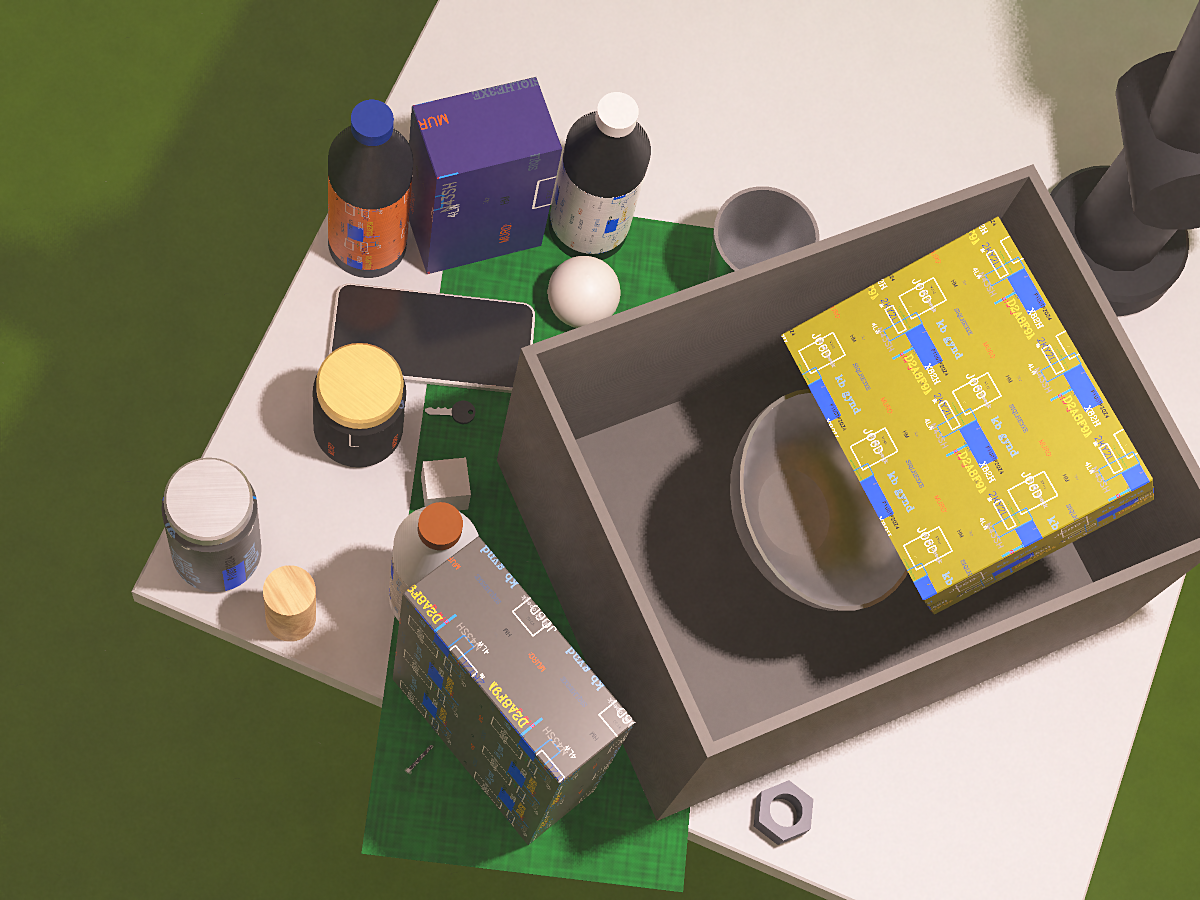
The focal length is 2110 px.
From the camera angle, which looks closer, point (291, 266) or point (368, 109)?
point (368, 109)

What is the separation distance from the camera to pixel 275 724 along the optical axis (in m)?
2.175

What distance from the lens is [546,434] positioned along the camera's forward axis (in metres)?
1.432

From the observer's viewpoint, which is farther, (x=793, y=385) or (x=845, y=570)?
(x=793, y=385)

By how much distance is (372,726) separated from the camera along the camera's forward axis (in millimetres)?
2187

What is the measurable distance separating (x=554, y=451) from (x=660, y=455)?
0.218 meters

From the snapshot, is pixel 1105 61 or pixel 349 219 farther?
pixel 1105 61

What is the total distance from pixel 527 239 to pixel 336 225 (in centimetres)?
15.8

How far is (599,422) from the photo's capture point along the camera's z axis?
161.2 cm

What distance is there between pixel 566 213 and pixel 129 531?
80.8 cm

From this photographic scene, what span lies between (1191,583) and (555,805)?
1172 millimetres

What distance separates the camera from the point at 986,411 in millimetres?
1403

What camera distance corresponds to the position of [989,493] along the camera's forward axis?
54.71 inches

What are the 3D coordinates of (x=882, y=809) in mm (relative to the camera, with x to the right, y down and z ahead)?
(209, 266, 1559)

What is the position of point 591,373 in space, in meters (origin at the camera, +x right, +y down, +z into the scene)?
(-0.006, -0.054, 1.497)

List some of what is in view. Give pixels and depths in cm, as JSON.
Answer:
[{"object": "box", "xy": [481, 174], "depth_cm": 152.9}, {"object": "block", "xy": [446, 482], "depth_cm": 157.0}]

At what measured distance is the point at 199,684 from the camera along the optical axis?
218.0 centimetres

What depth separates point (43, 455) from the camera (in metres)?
2.245
